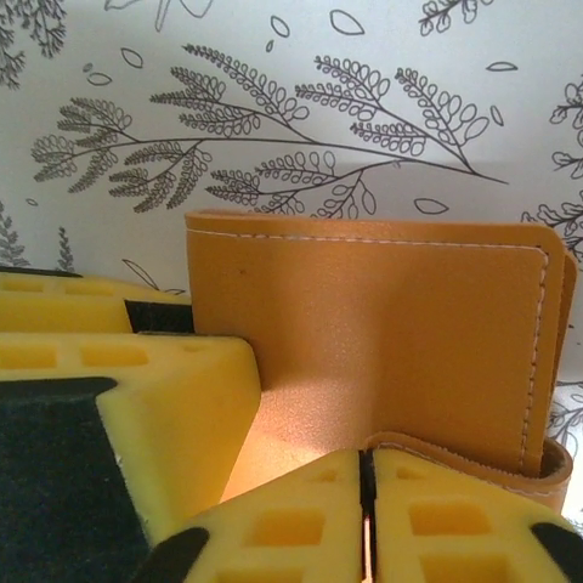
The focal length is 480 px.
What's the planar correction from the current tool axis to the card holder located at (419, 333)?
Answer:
Right 0.9 cm and up 2.8 cm.
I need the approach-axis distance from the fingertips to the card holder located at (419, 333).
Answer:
0.6 cm.
